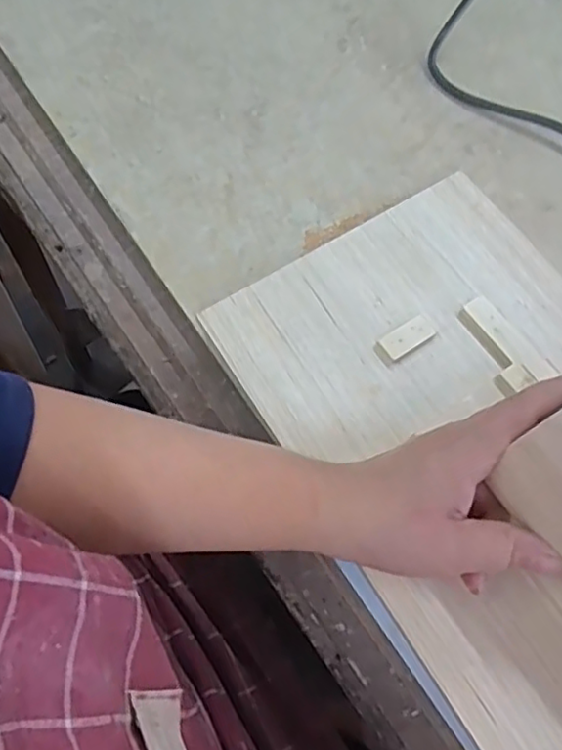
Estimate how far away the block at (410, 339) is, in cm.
37.9
